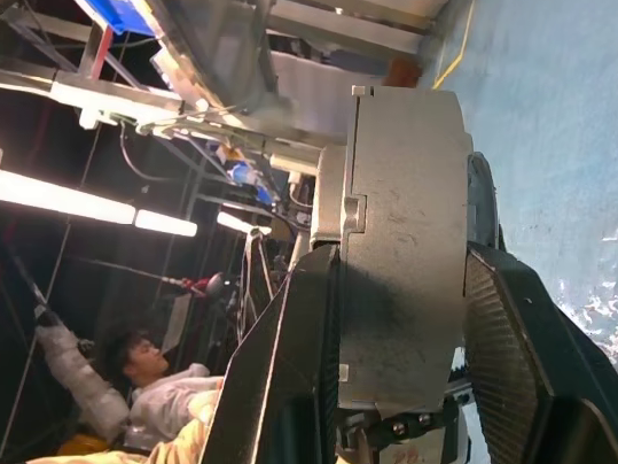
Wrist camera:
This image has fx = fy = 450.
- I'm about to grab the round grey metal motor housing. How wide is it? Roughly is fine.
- Approximately 1 inch.
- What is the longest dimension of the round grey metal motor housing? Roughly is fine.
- Approximately 3 inches.
